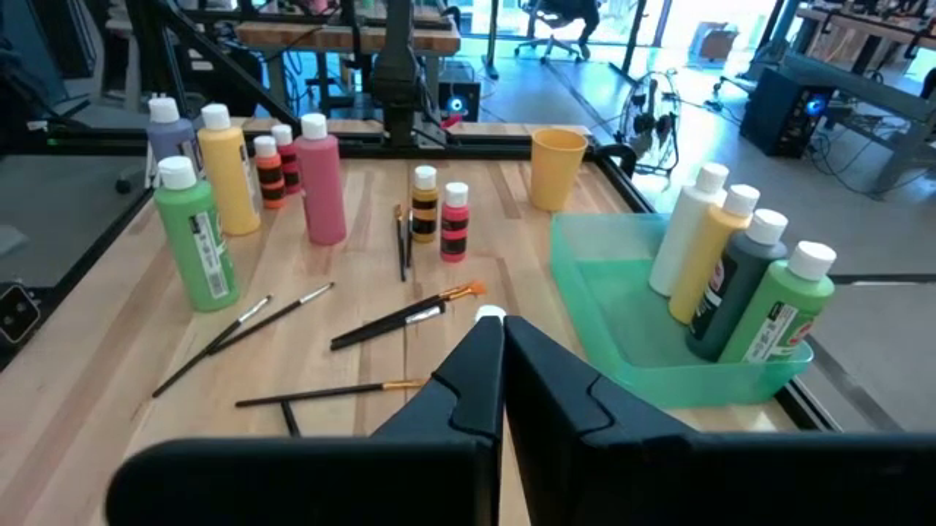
A person faces the camera. To push the green paint bottle located at (186, 205) toward the white cap located at (813, 256), which way should they slide it, their left or right?
Left.
If you swept your gaze across the photo from one side edge to the other, which edge, right or left, should you start from to reach the green paint bottle located at (186, 205) as late as possible?
Right.
Of the two sideways gaps around the yellow bottle located at (726, 219), is the gap to the left border the larger one?
Yes.
